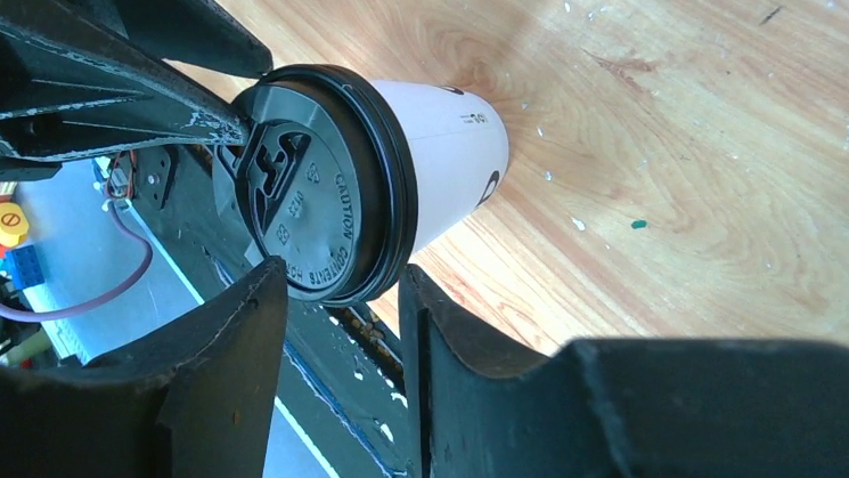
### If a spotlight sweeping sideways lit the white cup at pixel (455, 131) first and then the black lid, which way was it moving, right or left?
Left.

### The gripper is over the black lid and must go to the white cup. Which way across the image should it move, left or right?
Right.

